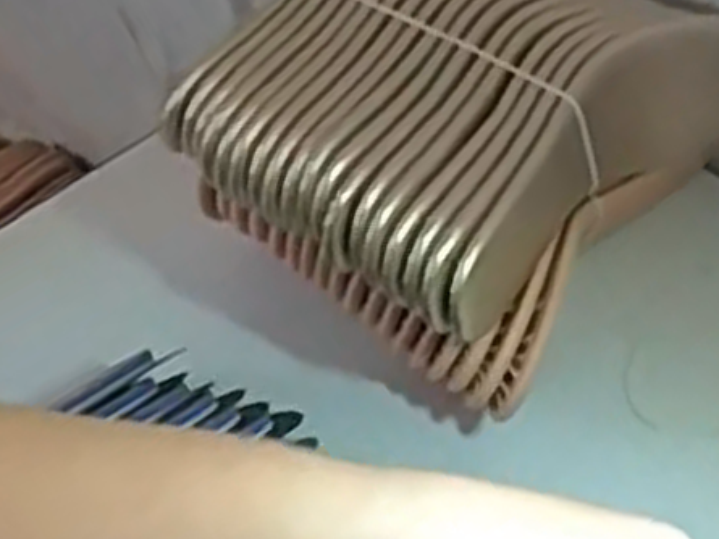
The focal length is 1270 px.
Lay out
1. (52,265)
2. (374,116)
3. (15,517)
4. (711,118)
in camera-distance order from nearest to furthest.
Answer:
(15,517) → (374,116) → (711,118) → (52,265)

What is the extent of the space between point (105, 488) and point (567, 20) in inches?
15.12

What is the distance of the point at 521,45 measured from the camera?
58.7 cm

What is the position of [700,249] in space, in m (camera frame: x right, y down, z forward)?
(0.181, -0.011, 0.660)

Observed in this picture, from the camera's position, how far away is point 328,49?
589mm

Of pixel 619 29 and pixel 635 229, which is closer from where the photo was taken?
pixel 619 29

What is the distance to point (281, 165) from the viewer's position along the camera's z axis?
1.822ft

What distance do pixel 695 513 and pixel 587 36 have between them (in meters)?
0.226

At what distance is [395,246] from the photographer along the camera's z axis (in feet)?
1.720

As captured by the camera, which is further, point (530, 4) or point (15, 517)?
point (530, 4)

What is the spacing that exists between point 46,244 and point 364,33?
0.229 m

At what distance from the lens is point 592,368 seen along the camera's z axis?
61.8 centimetres

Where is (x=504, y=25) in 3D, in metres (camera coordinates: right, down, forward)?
(0.069, -0.116, 0.596)

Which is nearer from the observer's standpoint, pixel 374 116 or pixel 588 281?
pixel 374 116

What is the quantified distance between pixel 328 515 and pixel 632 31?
1.207 ft

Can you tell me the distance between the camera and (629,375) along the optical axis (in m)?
0.616

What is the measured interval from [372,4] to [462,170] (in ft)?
0.386

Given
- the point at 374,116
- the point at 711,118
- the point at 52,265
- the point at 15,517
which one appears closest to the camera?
the point at 15,517

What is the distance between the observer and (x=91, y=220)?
0.710 m

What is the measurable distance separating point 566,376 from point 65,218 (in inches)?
11.50

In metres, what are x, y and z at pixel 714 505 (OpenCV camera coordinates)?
(0.162, 0.108, 0.571)

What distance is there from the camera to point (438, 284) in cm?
52.4

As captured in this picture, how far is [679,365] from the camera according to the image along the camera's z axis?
0.620 metres
